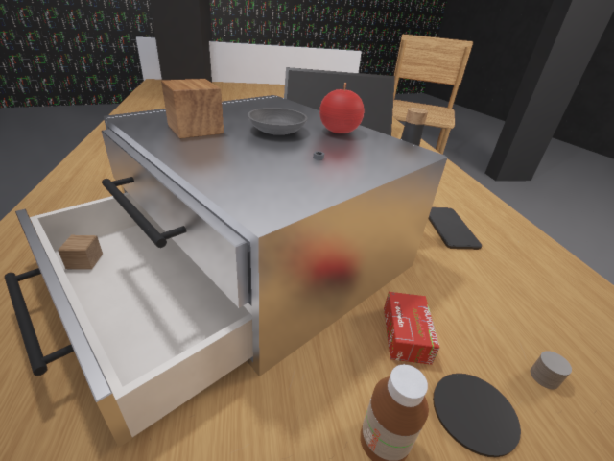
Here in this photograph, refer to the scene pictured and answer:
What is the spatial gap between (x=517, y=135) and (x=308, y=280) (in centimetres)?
247.3

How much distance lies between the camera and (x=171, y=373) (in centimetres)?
30.9

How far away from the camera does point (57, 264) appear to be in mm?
404

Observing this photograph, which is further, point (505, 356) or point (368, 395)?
point (505, 356)

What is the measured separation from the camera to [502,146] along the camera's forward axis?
7.820 ft

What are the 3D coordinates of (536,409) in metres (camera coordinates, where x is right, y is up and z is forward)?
(0.256, -0.199, 0.378)

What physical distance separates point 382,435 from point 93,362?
0.256 meters

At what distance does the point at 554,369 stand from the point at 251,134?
18.76 inches

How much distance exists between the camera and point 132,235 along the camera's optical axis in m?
0.561

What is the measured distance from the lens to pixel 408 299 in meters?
0.458

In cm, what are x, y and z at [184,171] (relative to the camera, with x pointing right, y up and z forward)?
(-13.3, 6.4, 37.0)

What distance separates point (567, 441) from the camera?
1.153ft

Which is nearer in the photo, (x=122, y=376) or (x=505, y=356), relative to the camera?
(x=122, y=376)

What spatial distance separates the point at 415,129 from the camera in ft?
1.711

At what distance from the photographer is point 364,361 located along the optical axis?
41.2 centimetres

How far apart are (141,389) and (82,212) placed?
34.2 centimetres

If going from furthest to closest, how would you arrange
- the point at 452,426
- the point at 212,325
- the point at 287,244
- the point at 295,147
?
the point at 295,147
the point at 212,325
the point at 452,426
the point at 287,244
